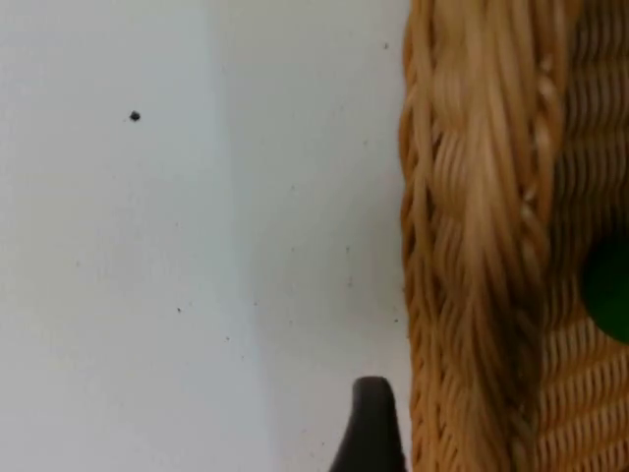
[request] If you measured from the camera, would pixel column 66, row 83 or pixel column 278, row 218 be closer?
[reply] pixel column 66, row 83
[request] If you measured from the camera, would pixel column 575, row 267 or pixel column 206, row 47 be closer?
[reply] pixel column 206, row 47
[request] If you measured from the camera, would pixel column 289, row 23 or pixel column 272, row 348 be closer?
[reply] pixel column 289, row 23
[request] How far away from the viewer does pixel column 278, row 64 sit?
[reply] 6.2 inches
